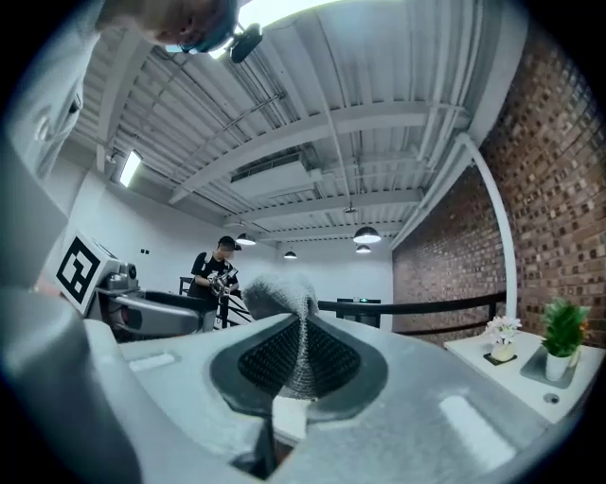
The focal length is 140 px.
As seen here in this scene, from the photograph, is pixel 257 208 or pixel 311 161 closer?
pixel 311 161

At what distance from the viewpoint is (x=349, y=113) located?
3.896 ft

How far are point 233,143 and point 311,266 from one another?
5475 mm

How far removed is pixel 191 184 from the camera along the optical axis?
2.303 m

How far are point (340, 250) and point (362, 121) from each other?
17.540 ft

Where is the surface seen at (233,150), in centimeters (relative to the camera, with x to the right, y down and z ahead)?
(-111.0, -144.4, 187.0)

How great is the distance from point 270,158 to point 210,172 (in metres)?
1.056

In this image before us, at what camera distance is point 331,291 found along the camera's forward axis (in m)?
5.986

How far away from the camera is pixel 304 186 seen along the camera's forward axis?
238.3 cm

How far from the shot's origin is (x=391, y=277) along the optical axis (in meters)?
5.328

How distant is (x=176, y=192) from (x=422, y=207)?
5.498 m

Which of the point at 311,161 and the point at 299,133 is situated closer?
the point at 299,133

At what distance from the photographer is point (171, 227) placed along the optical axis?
2.964m

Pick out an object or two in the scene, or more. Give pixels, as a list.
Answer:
- grey cloth (284, 303)

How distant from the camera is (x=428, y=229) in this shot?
2.340m

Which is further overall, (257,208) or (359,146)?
(257,208)

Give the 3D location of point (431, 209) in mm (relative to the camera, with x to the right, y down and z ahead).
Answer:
(2385, -637, 2140)

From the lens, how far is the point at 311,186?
236.3cm
